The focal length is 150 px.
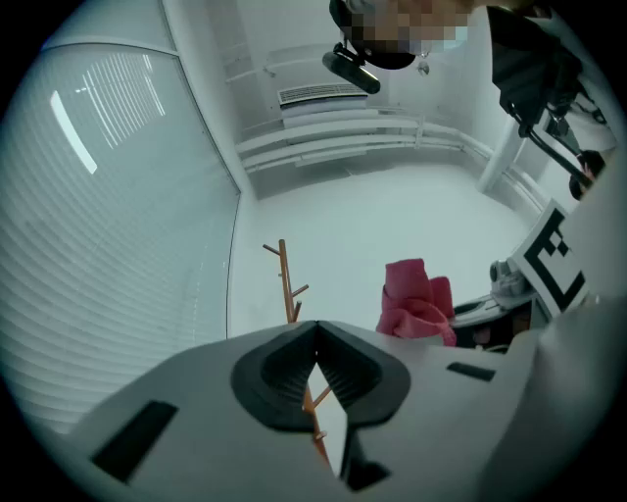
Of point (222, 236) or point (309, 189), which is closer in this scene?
point (222, 236)

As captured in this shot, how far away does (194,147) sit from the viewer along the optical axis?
49.1cm

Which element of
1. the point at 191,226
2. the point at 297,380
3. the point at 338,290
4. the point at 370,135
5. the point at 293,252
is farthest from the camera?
the point at 370,135

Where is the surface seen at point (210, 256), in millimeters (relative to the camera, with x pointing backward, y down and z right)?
(-534, 22, -430)

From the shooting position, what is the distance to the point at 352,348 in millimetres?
69

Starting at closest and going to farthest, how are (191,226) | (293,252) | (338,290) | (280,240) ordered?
(191,226) → (280,240) → (338,290) → (293,252)

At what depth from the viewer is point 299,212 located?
1146mm

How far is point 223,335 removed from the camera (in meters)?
0.462

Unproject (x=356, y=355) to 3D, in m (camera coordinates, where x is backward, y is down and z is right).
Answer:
(-0.066, 0.054, 0.021)

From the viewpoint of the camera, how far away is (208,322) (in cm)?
42.0

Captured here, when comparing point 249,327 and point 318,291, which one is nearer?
point 249,327

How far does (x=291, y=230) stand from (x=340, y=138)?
0.920 meters

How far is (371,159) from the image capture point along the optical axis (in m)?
1.492

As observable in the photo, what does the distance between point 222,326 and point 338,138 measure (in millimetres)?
1512

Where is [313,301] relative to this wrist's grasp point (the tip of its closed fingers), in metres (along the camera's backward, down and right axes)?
(-0.668, 0.221, -0.018)

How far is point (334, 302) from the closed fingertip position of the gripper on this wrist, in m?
0.695

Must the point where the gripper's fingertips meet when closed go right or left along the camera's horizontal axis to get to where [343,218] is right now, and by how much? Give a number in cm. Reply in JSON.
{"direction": "right", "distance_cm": 20.2}

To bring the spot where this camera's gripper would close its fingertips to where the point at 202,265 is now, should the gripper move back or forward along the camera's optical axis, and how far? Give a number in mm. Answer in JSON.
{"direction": "forward", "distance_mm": 367}

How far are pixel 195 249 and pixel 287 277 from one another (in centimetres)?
36.3

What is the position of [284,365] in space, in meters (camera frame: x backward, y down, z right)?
(-0.068, 0.063, -0.017)

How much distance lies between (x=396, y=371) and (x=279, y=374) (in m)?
0.057

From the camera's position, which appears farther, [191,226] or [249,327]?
[249,327]

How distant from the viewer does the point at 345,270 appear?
850mm

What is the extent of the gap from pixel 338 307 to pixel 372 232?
0.546m

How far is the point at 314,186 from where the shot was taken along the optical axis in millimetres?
1301

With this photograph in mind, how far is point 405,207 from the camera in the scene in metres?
1.060

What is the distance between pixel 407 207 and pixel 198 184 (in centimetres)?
137.2
